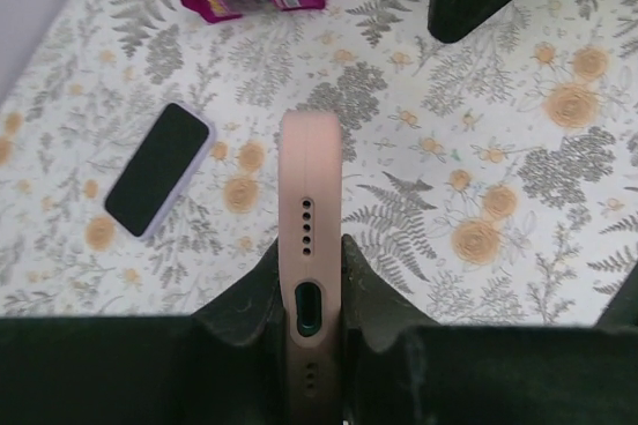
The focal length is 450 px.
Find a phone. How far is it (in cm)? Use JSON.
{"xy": [179, 138], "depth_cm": 49.3}
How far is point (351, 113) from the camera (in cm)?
45.4
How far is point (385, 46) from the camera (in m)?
0.455
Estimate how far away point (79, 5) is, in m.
0.582
